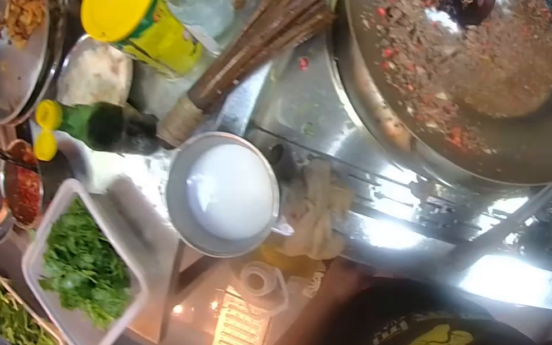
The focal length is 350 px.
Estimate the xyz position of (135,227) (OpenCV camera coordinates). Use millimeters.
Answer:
(-240, 95, 543)

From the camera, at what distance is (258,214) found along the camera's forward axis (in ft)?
1.527

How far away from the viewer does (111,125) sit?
40.1 centimetres

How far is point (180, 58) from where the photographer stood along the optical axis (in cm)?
48.7

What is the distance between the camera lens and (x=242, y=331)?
1388 millimetres

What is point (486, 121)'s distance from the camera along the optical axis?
1.411 ft

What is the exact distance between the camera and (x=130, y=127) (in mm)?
435

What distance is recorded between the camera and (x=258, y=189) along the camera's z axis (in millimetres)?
478

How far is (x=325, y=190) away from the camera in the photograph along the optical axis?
1.470 feet

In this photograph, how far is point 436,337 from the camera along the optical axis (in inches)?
12.31
